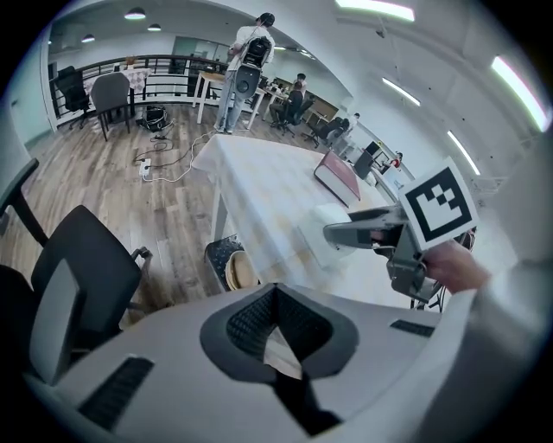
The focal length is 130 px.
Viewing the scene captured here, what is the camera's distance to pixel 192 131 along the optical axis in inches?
55.77

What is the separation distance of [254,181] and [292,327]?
25.7 cm

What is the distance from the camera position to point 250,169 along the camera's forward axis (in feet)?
0.940

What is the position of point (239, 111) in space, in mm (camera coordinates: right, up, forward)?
(-543, 1618, 1552)

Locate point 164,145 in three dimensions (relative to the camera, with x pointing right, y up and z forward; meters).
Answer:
(-1.284, 0.861, 1.097)

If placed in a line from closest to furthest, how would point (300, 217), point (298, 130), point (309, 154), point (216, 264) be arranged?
point (300, 217)
point (309, 154)
point (216, 264)
point (298, 130)

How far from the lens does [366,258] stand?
31.1 centimetres

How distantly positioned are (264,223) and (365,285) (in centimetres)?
27.3

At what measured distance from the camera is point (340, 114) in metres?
3.853

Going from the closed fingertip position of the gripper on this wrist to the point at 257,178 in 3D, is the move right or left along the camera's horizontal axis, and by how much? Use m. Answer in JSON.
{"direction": "left", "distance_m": 0.051}

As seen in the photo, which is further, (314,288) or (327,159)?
(327,159)

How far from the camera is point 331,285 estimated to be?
0.210m

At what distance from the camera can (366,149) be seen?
3.540m

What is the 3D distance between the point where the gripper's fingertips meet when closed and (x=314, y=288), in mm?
113

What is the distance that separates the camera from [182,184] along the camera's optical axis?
99.5 centimetres

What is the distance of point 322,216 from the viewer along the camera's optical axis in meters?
0.204

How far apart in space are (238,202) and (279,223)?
0.332 feet

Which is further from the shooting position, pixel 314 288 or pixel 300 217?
pixel 300 217

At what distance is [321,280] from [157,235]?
102.5 centimetres

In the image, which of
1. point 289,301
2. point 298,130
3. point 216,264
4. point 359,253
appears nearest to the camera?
point 289,301

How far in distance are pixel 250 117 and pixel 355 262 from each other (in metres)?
3.541

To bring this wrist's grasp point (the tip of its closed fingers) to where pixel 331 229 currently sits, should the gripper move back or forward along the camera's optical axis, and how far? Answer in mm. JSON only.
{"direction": "forward", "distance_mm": 76}

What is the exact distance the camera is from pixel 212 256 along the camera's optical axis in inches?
26.55

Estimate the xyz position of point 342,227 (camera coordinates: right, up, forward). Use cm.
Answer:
(9.1, -0.9, 16.9)

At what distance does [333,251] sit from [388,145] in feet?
17.703

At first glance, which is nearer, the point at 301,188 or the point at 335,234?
the point at 335,234

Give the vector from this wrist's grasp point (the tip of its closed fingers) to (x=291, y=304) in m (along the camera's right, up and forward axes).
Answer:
(0.002, -0.005, -0.029)
